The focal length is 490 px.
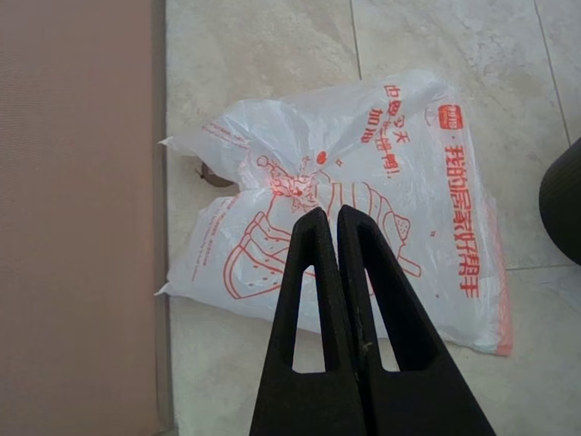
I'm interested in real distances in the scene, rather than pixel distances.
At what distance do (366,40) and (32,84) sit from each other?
0.583 m

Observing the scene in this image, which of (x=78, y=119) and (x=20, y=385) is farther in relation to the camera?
(x=78, y=119)

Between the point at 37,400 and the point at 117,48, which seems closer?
the point at 37,400

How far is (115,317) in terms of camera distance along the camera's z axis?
0.507 m

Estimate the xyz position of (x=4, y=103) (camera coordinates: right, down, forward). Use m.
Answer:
(-0.209, -0.083, 0.366)

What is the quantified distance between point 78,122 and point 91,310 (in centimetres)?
17.8

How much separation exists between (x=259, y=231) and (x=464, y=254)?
0.286m

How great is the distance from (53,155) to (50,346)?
0.159 metres

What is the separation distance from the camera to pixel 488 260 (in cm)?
66.5

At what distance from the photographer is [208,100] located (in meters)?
0.790

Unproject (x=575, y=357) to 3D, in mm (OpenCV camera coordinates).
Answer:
(386, 189, 657)

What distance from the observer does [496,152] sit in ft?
2.526

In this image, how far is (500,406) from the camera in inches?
25.17

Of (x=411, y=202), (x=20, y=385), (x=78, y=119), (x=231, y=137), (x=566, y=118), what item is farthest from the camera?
(x=566, y=118)

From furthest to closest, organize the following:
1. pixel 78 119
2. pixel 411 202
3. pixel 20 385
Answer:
pixel 411 202 > pixel 78 119 > pixel 20 385

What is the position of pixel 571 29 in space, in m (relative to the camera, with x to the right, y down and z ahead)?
(0.491, -0.329, 0.876)

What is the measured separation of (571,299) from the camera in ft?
2.232

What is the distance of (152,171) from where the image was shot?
2.192 feet

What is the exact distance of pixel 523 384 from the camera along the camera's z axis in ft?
2.122

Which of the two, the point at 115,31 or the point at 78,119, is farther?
the point at 115,31

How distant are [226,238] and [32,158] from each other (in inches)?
8.07

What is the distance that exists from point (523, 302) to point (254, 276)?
15.61 inches

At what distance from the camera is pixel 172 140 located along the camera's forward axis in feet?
2.083
